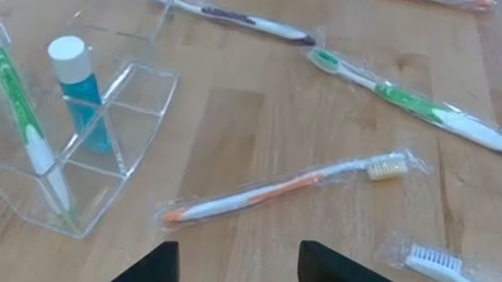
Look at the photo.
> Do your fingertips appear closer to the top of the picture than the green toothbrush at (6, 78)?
No.
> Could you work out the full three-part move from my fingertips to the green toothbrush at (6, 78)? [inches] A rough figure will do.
Left 5 inches; up 1 inch; forward 6 inches.
